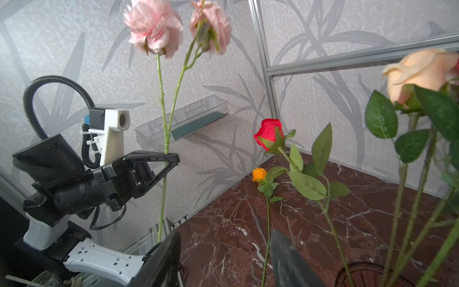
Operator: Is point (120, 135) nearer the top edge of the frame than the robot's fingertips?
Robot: yes
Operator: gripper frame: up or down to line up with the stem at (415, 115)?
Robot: up
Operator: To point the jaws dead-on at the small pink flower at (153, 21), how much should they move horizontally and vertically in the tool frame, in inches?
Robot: 3.3 in left / 4.9 in up
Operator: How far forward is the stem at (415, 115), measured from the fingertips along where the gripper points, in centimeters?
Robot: 10.4 cm
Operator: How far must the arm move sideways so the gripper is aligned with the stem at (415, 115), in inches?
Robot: 8.1 in right
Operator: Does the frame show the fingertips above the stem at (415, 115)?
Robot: no
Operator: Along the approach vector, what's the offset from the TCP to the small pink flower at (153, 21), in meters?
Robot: 0.182 m
